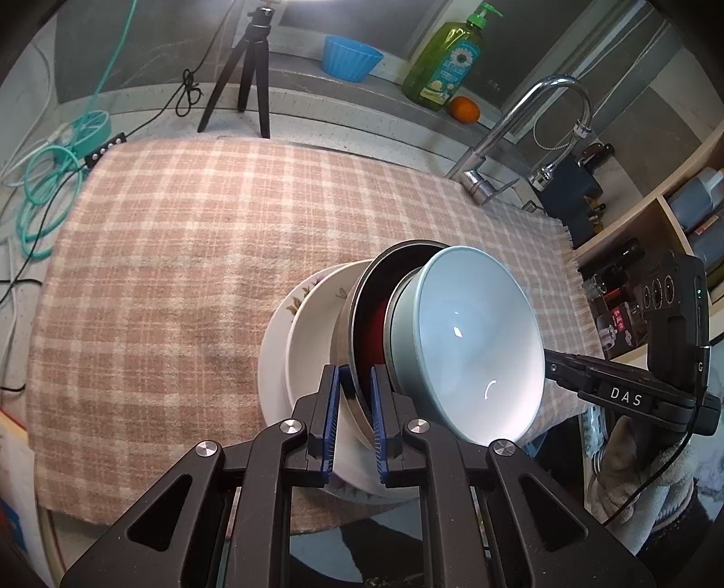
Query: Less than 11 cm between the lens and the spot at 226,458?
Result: Yep
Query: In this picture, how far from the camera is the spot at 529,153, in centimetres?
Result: Its depth is about 60.4 cm.
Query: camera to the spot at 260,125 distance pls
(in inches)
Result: 13.1 in.
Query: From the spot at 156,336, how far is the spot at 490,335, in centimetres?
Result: Around 23.5 cm.
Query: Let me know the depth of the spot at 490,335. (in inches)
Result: Roughly 5.9 in from the viewpoint.
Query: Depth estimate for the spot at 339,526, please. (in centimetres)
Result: The camera is 16.4 cm from the spot at 339,526.
